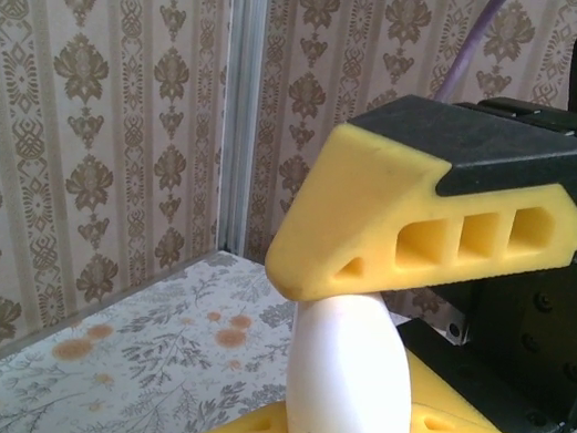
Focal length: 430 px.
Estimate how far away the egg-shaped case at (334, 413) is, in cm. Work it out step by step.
Actual size ≈ 2.1 cm
Edges: (287, 413), (410, 413)
Apparent size = 410 − 287 = 123 px
Depth = focal length × actual size ÷ apparent size = 430 × 2.1 ÷ 123 = 7.3 cm
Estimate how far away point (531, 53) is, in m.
0.573
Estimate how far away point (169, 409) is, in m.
0.444
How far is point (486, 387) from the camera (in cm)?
14.2
